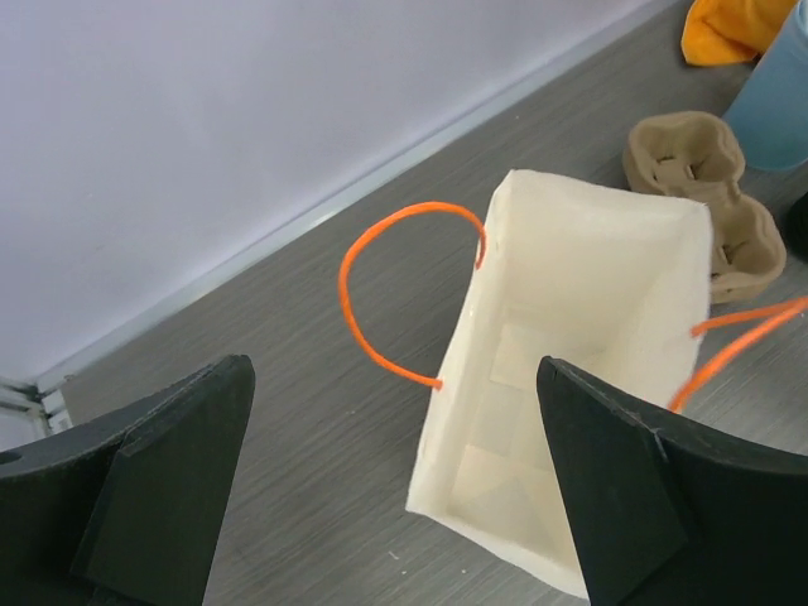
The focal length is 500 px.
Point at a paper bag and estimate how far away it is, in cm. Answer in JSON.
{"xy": [590, 278], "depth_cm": 38.3}
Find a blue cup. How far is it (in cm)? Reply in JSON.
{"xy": [766, 116], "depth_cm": 53.0}
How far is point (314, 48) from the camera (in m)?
0.479
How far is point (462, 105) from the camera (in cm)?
66.6
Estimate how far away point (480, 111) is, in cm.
66.7
